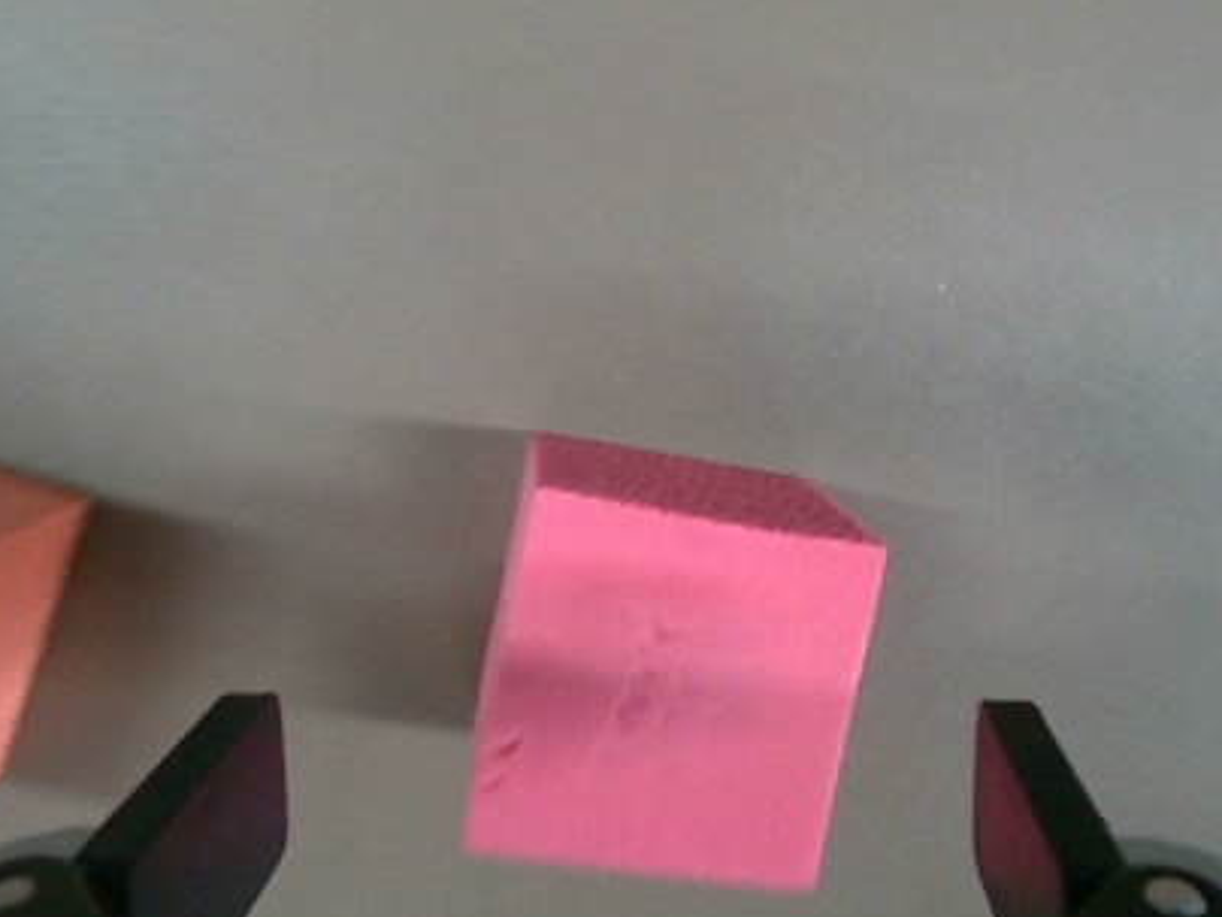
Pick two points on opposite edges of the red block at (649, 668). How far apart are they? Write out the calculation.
Real span ≈ 6.1 cm
Edge pixels: (492, 639), (854, 708)
Span in pixels = √((854 - 492)² + (708 - 639)²) = 369 px
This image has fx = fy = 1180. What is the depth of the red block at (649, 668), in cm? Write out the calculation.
Distance = focal length × real span / span in pixels = 1180 × 6.1 / 369 = 19.5 cm
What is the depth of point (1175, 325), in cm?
26.4
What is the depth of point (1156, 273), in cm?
26.3
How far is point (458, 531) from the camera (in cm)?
24.3
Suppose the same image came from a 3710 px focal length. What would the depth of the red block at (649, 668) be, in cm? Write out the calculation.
Distance = focal length × real span / span in pixels = 3710 × 6.1 / 369 = 61.3 cm
